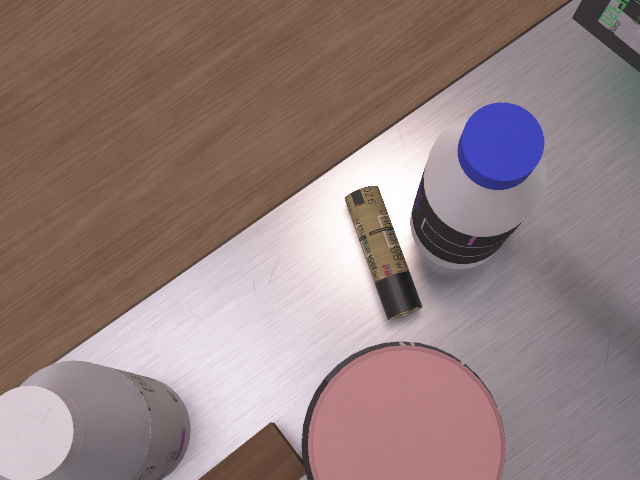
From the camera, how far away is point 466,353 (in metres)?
0.445

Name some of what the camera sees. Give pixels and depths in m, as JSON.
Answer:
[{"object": "bottle", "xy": [91, 425], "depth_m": 0.309}]

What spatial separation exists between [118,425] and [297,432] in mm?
135

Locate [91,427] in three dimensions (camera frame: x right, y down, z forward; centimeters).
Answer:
(-7.8, 6.4, 30.8)

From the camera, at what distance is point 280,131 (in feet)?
4.296

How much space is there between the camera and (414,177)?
464 millimetres

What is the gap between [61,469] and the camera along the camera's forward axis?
293mm

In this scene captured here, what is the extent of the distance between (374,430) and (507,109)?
0.130 metres

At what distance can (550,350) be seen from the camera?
444 mm

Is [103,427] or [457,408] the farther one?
[457,408]

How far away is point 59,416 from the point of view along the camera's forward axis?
28.9cm

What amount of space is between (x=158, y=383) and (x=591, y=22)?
0.807 feet

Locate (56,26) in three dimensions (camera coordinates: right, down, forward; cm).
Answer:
(-39.6, -32.1, 135.2)

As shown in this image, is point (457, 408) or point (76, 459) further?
point (457, 408)

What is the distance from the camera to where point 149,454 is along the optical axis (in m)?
0.353

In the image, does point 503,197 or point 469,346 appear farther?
point 469,346

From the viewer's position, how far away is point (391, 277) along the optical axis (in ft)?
1.426

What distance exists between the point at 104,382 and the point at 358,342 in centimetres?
15.3
